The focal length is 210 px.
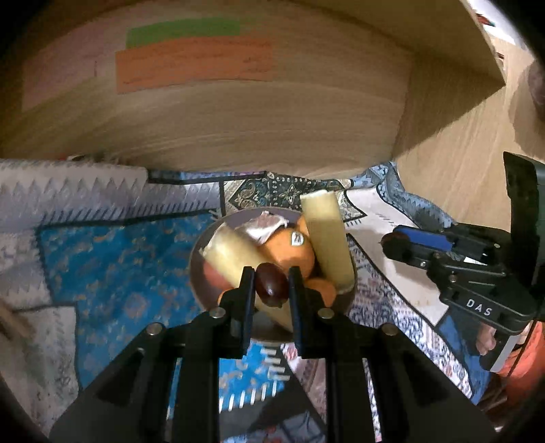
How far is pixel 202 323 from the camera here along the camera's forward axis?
2.79 inches

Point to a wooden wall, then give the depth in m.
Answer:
(238, 119), 0.270 m

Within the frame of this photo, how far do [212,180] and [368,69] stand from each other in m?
0.33

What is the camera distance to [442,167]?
30.0cm

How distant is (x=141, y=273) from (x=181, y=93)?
23.1 cm

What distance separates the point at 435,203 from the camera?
0.33 m

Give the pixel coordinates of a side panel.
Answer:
(453, 160)

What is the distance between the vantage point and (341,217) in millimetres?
199

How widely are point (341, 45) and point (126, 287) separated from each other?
45.3cm

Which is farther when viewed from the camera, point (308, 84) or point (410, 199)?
point (410, 199)

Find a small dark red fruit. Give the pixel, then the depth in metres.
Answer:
[271, 285], 0.105 metres

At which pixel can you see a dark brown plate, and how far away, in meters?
(196,269), 0.217 meters

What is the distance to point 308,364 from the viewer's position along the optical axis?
0.16m

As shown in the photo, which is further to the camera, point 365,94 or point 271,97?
point 365,94

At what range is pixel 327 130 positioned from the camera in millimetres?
332

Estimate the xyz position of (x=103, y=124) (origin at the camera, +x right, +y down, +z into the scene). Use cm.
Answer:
(-22.4, -12.7, 18.8)

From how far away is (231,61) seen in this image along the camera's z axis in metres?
0.21

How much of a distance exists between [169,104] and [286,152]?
0.20m

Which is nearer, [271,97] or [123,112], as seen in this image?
[123,112]

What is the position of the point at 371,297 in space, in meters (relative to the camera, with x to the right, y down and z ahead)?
(0.122, 0.096, 0.222)

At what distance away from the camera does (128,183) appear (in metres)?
0.18
